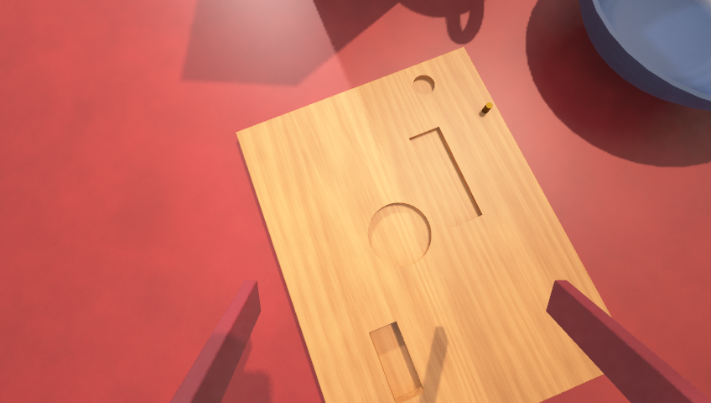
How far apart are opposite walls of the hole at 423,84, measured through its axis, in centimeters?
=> 1.4
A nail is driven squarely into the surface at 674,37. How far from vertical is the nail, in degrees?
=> 0
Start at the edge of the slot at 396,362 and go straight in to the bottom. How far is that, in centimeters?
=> 0.8
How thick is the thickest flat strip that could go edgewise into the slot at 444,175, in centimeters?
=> 2.1
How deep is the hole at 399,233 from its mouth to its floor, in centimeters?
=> 0.3
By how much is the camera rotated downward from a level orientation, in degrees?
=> 79
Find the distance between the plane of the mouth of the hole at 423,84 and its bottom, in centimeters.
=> 0.4
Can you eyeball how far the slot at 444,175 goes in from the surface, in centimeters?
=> 0.3
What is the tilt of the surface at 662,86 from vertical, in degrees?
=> 21
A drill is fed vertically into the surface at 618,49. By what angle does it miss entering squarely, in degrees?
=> 70
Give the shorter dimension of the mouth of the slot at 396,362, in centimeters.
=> 1.7
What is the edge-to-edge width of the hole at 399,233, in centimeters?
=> 3.8
